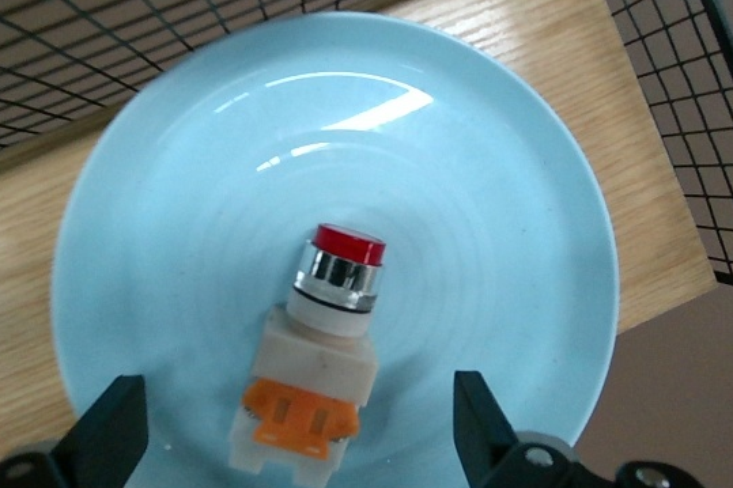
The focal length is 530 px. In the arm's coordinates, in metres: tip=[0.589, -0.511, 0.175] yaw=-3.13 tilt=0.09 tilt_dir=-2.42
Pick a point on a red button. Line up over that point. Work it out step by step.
Red button: pixel (318, 351)
Going straight down, the gripper lands at: (302, 378)
Offset right in the image ≈ 0.005 m
Offset up in the image ≈ 0.009 m
Image right, in the arm's axes = (cos(yaw), sin(yaw)) = (cos(-3.13), sin(-3.13)) = (-1.000, -0.012)
Image up, in the arm's axes = (-sin(yaw), cos(yaw)) = (0.012, -1.000)
Move = offset right × image right + offset up × image up = 0.005 × (-1.000, -0.012) + 0.009 × (0.012, -1.000) = (-0.005, -0.009) m
New position = tip + move = (0.589, -0.511) + (-0.005, -0.009) = (0.584, -0.520) m
Distance to move = √((-0.005)² + (-0.009)²) = 0.010 m
Already lined up (within 0.02 m)? 0.010 < 0.02, so yes
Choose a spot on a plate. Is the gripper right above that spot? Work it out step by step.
Plate: pixel (467, 182)
Going straight down, the gripper lands at: (302, 378)
Offset right in the image ≈ 0.063 m
Offset up in the image ≈ 0.062 m
Image right, in the arm's axes = (cos(yaw), sin(yaw)) = (cos(-3.13), sin(-3.13)) = (-1.000, -0.012)
Image up, in the arm's axes = (-sin(yaw), cos(yaw)) = (0.012, -1.000)
Move = offset right × image right + offset up × image up = 0.063 × (-1.000, -0.012) + 0.062 × (0.012, -1.000) = (-0.062, -0.063) m
New position = tip + move = (0.589, -0.511) + (-0.062, -0.063) = (0.527, -0.574) m
Distance to move = √((-0.062)² + (-0.063)²) = 0.088 m
Lined up (within 0.02 m)? 0.088 ≥ 0.02, so no
